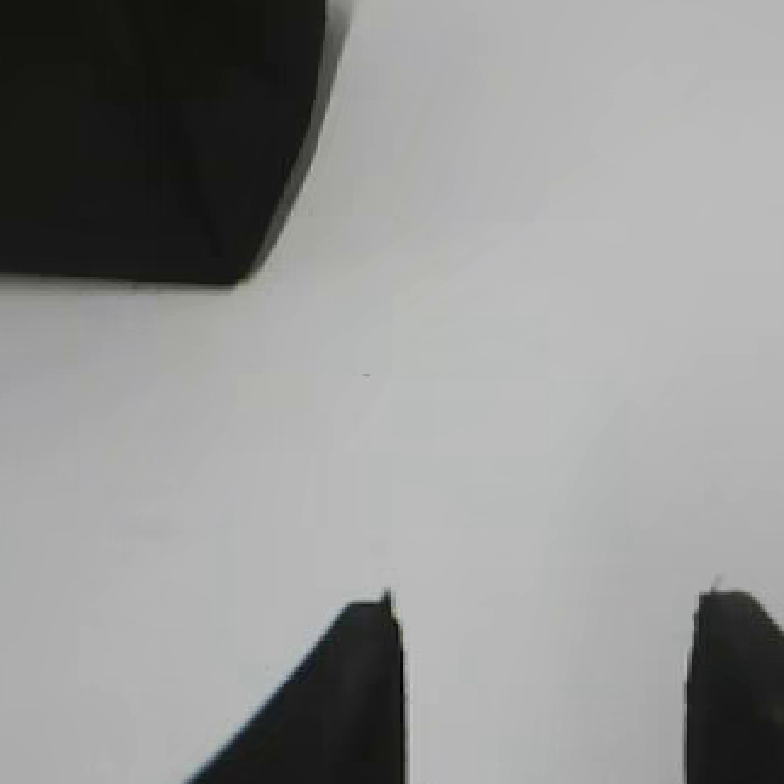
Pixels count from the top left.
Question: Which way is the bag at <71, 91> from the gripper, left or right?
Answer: Left.

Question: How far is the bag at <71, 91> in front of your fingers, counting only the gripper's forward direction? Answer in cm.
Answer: 26.3 cm.

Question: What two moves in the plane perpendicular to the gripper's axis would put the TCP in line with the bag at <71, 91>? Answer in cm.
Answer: Left: 13.3 cm / up: 2.3 cm.

